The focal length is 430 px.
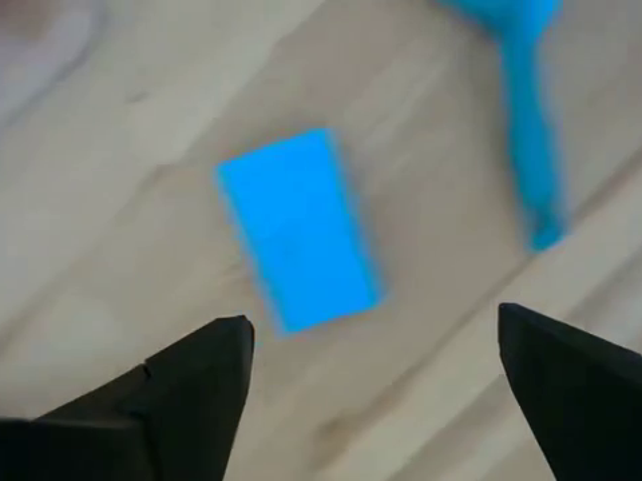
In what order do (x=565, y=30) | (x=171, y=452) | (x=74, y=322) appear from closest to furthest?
(x=171, y=452) < (x=565, y=30) < (x=74, y=322)

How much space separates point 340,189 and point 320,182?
0.011m

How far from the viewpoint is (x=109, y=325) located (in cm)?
26.0

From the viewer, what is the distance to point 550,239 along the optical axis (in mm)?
252

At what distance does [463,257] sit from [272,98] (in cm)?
14.2

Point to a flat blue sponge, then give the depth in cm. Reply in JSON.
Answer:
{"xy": [298, 230], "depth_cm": 23.5}

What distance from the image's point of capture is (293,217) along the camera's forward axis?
9.20 inches

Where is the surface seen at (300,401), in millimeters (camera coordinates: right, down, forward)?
(-13, 101, 270)

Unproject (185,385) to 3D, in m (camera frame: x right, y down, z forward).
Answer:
(-0.022, 0.023, 0.070)

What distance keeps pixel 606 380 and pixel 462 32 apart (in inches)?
8.44

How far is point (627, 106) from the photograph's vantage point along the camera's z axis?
9.40 inches

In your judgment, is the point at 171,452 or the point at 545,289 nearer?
the point at 171,452

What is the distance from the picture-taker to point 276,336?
0.860 ft

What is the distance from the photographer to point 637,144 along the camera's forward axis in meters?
0.243

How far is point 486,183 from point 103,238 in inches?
8.73

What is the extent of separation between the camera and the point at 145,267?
0.832 feet

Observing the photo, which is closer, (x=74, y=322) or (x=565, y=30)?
(x=565, y=30)

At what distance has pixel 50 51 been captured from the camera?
0.231m
